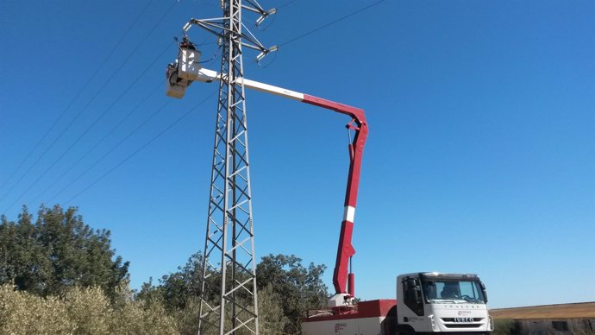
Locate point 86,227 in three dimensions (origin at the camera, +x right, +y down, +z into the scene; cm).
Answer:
(-1982, 563, 3934)

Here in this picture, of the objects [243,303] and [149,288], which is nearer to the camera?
[243,303]

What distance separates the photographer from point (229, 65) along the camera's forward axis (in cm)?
1566

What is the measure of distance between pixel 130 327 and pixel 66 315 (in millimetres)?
3067

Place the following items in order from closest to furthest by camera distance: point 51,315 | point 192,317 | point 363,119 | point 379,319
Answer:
point 379,319
point 51,315
point 363,119
point 192,317

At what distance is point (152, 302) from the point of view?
24672 millimetres

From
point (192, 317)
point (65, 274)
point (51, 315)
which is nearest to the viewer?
point (51, 315)

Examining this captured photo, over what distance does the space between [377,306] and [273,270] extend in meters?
24.9

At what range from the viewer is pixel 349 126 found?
21.3 meters

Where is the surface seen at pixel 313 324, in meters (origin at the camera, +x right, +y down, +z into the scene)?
(0.71, 6.93, 18.53)

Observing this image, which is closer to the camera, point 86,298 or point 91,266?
point 86,298

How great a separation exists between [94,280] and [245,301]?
1560 centimetres

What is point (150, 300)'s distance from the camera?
86.9 ft

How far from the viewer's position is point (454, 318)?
13.1 meters

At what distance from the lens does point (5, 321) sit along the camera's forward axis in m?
16.6

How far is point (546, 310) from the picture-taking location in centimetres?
3425

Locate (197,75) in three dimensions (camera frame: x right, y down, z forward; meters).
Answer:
(-4.08, -3.73, 17.02)

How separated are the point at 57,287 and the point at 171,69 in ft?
87.0

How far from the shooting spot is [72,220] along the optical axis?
126 ft

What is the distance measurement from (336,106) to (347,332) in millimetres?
10943

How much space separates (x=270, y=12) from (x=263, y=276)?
27.2 m

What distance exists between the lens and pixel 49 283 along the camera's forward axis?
112 feet
